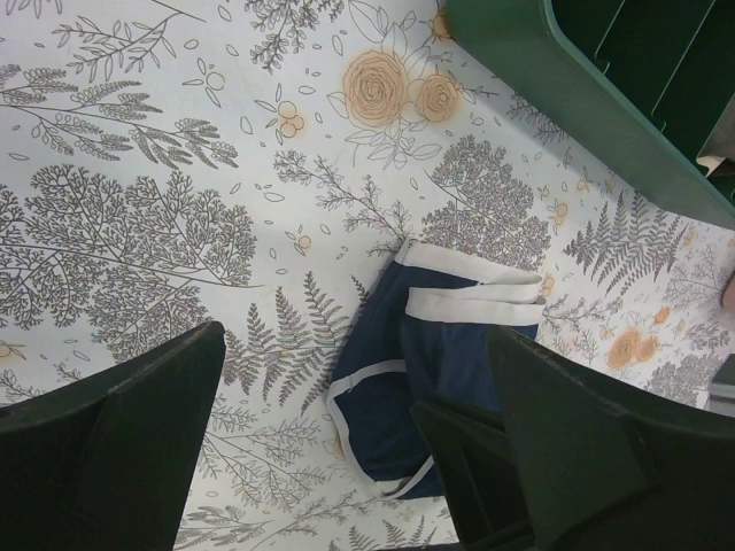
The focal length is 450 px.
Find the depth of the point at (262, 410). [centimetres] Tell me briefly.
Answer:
Looking through the camera, the point at (262, 410) is about 28.8 cm away.
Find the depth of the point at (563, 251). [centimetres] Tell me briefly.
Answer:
Looking through the camera, the point at (563, 251) is about 35.5 cm away.
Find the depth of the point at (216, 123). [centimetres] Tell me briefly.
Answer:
Looking through the camera, the point at (216, 123) is about 21.8 cm away.
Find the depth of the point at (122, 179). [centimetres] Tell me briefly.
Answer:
Looking through the camera, the point at (122, 179) is about 21.0 cm away.
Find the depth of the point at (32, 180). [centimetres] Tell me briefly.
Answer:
Looking through the camera, the point at (32, 180) is about 19.5 cm away.
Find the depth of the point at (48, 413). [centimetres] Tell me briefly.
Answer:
Looking through the camera, the point at (48, 413) is about 7.4 cm away.
